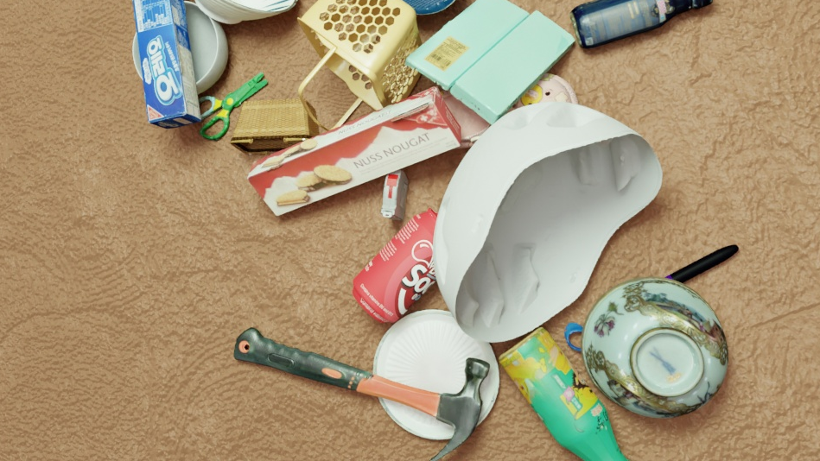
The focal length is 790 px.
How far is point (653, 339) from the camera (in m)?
0.826
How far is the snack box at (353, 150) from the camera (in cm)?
98.9
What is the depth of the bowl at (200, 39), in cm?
111.1
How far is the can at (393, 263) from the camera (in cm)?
98.1
